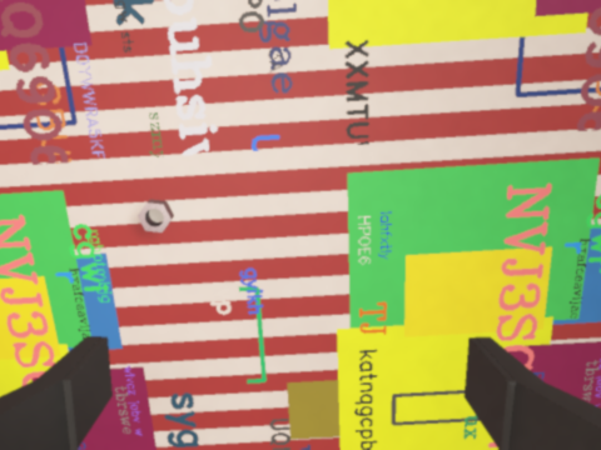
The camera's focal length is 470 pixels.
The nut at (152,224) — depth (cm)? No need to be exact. 26 cm
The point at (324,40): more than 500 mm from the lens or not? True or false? False
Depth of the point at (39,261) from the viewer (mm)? 264 mm
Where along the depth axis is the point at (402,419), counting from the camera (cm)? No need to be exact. 31 cm
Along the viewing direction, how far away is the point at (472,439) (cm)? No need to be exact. 31 cm
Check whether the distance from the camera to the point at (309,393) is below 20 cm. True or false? False
